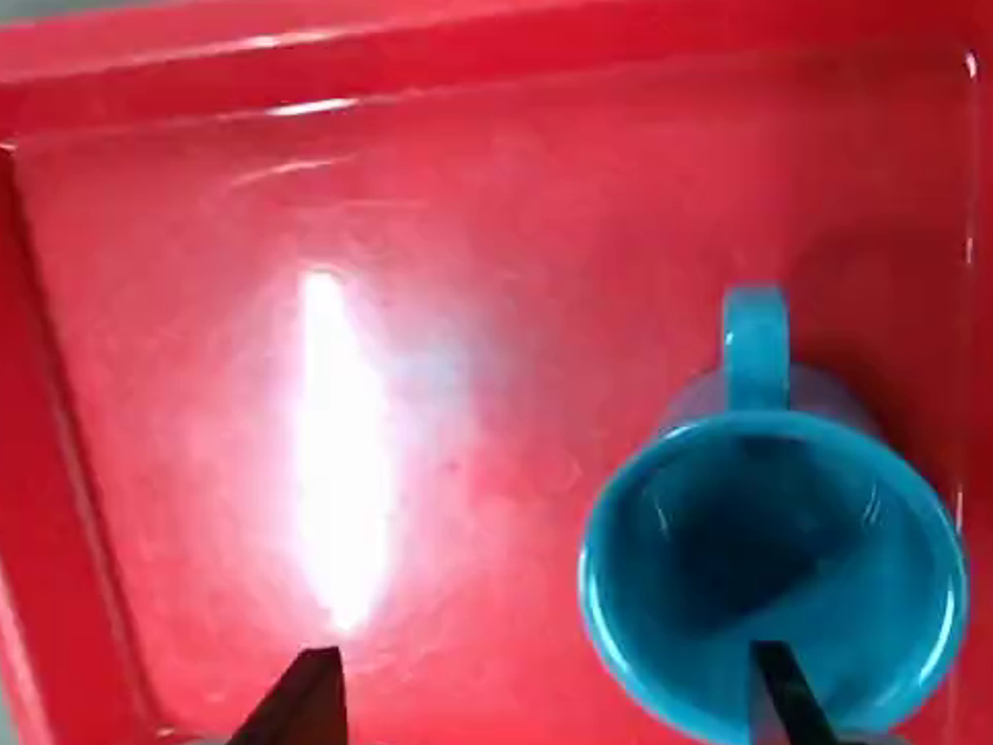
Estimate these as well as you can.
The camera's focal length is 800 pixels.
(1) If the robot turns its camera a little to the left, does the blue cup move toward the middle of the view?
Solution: No.
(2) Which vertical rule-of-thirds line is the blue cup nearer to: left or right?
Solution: Right.
